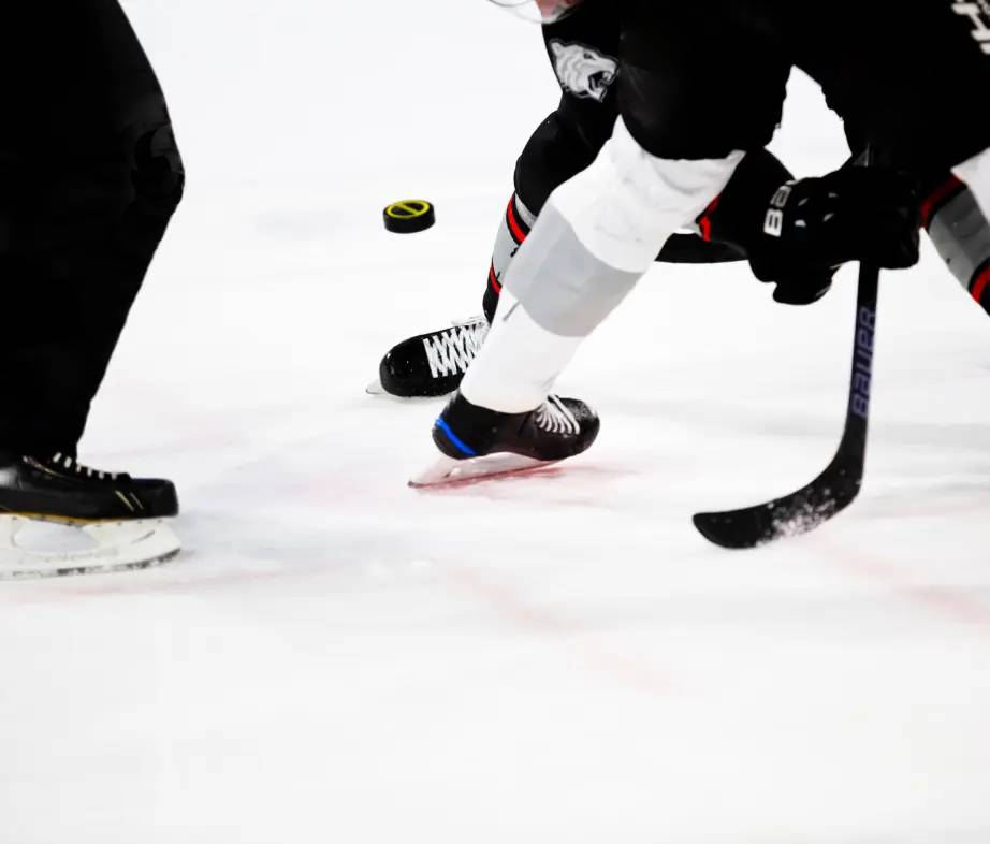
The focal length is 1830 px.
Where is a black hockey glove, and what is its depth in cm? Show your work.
Position in the image: (834, 230)
Opposite edges: (751, 262), (916, 198)
Span in pixels = √((916 − 751)² + (262 − 198)²) = 177 px
Physical span ≈ 24.0 cm
Depth = focal length × physical span ÷ span in pixels = 1830 × 24.0 ÷ 177 = 248.1 cm
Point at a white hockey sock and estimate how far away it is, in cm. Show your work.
Position in the image: (585, 264)
Opposite edges: (474, 404), (733, 153)
Span in pixels = √((733 − 474)² + (404 − 153)²) = 361 px
Physical span ≈ 52.2 cm
Depth = focal length × physical span ÷ span in pixels = 1830 × 52.2 ÷ 361 = 264.6 cm
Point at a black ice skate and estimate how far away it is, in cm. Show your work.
Position in the image: (506, 438)
Opposite edges: (409, 481), (598, 421)
Span in pixels = √((598 − 409)² + (481 − 421)²) = 198 px
Physical span ≈ 32.2 cm
Depth = focal length × physical span ÷ span in pixels = 1830 × 32.2 ÷ 198 = 297.6 cm
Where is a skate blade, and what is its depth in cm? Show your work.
Position in the image: (474, 469)
Opposite edges: (409, 480), (557, 461)
Span in pixels = √((557 − 409)² + (480 − 461)²) = 149 px
Physical span ≈ 24.6 cm
Depth = focal length × physical span ÷ span in pixels = 1830 × 24.6 ÷ 149 = 302.1 cm
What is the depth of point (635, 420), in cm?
323.9
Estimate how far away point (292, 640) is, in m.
2.430
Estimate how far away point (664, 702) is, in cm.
223.9
